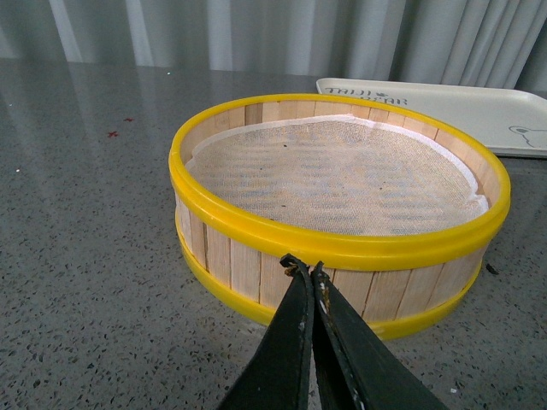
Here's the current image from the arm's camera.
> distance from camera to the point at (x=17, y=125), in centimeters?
39.7 cm.
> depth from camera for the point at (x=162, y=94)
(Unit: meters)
0.526 m.
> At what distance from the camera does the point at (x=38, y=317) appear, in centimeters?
18.1 cm.
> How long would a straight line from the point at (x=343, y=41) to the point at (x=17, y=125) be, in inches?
22.2 in.
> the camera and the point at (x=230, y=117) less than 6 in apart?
No.
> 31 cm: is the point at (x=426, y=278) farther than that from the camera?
No.
